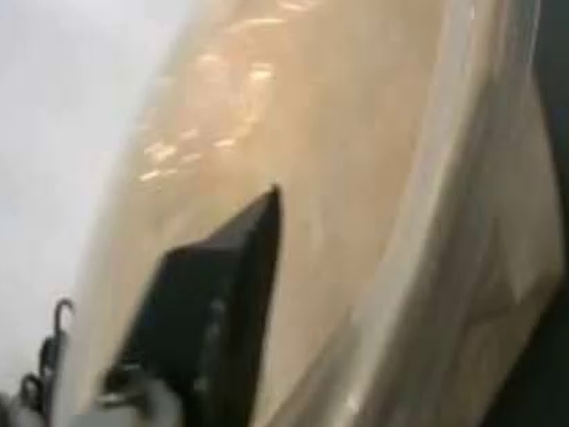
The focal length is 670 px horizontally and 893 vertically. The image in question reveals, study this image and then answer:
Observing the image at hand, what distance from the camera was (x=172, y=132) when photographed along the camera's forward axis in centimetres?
20.0

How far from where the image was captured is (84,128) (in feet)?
2.17

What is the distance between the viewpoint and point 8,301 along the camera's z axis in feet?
2.28

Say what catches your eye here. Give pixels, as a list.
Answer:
- bowl (336, 98)

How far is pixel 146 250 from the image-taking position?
0.20 metres

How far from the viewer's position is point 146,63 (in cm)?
65.3

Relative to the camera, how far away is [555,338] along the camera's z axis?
142 mm

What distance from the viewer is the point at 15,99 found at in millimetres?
653

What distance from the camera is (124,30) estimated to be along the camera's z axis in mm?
647
